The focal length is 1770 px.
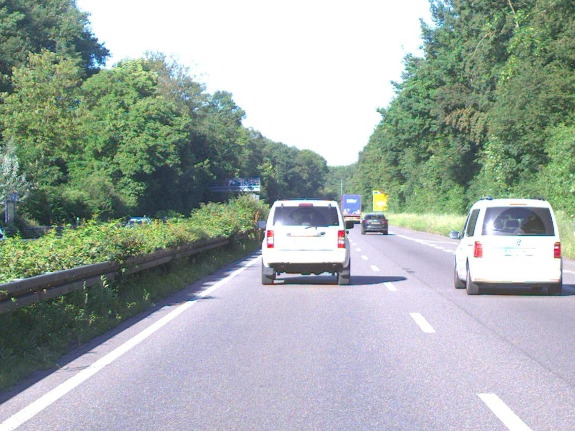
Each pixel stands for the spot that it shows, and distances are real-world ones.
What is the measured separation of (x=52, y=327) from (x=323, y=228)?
1606cm

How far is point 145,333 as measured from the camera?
2189 centimetres

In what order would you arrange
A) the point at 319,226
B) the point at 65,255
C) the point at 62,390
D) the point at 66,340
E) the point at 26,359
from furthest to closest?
the point at 319,226 → the point at 65,255 → the point at 66,340 → the point at 26,359 → the point at 62,390

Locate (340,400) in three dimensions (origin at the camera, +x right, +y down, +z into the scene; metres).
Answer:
(0.43, 1.50, 14.49)

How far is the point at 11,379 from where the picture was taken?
15418 mm

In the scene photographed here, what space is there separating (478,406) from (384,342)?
7040 millimetres

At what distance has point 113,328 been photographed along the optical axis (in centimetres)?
2183

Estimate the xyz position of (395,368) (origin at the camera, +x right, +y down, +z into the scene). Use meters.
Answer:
(1.07, 1.50, 17.47)

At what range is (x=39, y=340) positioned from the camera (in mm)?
18176

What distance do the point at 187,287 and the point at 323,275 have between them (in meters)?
5.28

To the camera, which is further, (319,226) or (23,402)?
(319,226)

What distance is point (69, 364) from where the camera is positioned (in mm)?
17302

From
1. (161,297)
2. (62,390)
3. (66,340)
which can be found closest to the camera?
(62,390)

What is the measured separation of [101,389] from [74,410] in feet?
4.89

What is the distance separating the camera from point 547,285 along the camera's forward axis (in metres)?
31.9

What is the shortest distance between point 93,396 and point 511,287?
18.3m

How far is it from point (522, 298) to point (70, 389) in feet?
56.9

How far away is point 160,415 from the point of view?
1332 cm

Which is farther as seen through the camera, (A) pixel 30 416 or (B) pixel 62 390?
(B) pixel 62 390

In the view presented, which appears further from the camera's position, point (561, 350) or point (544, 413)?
point (561, 350)

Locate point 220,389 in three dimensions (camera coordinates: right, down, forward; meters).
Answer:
(-0.57, 1.48, 15.13)

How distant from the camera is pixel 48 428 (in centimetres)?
1240

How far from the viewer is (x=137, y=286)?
2785 cm
